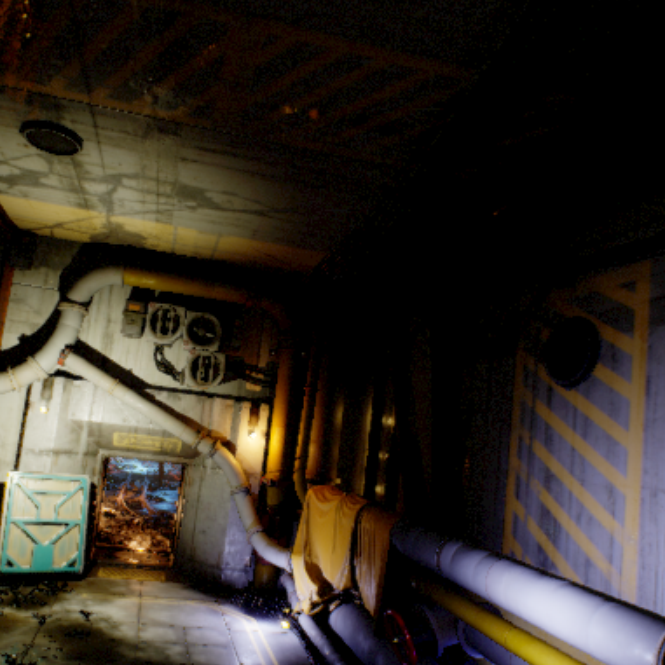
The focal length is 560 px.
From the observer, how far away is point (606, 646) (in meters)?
4.31

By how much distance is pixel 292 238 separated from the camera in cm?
1089

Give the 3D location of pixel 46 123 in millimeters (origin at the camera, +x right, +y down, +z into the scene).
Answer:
(-3846, -2796, 7207)

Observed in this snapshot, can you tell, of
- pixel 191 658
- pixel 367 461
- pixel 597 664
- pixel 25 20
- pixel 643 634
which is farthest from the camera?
pixel 367 461

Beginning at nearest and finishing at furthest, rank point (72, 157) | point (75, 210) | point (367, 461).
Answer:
point (72, 157), point (75, 210), point (367, 461)

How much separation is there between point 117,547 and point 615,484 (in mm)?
11375

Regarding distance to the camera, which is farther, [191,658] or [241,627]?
[241,627]

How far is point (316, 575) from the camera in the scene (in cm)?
988

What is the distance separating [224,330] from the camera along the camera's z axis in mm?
12460

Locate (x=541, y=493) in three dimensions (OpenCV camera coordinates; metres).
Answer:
(2.48, 1.97, 7.08)

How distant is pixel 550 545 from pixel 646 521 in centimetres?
136

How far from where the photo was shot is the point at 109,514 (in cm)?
1656

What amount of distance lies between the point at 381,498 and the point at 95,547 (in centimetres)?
721

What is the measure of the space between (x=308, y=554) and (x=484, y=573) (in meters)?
5.17

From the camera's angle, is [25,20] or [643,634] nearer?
[643,634]

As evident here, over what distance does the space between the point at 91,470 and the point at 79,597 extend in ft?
9.64

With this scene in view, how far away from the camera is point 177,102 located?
6664 millimetres

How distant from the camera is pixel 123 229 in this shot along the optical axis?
1110cm

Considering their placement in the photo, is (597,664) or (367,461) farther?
(367,461)

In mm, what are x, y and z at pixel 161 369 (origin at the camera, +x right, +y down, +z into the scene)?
(-3926, 839, 12246)

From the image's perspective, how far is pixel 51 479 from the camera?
1051cm

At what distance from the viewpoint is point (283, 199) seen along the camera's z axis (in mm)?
9188

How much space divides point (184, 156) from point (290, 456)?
292 inches
